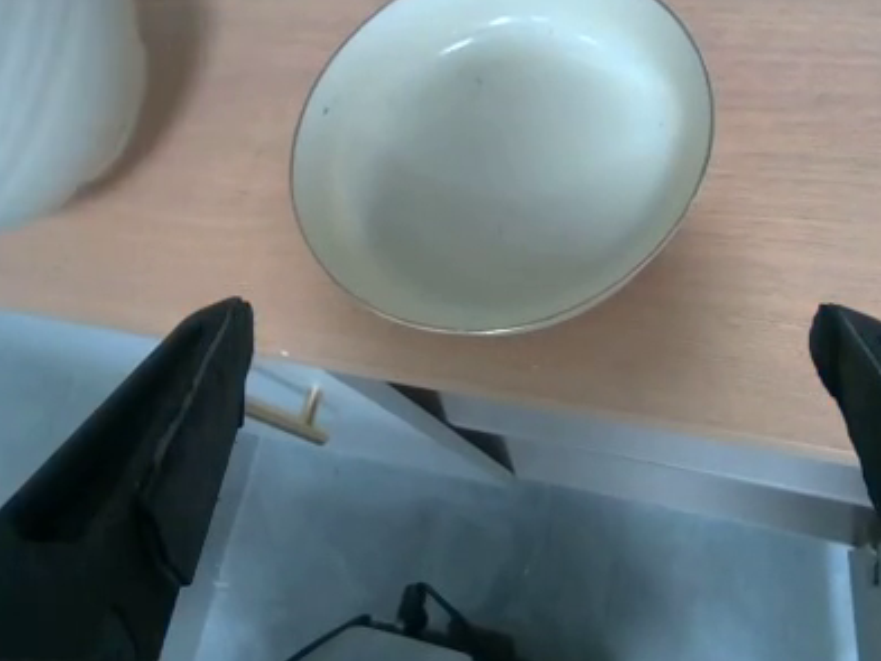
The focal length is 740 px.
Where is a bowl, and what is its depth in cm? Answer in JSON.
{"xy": [509, 119], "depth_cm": 28.4}
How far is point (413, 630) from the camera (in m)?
0.842
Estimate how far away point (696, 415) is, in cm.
23.0
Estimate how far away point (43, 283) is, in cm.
30.0
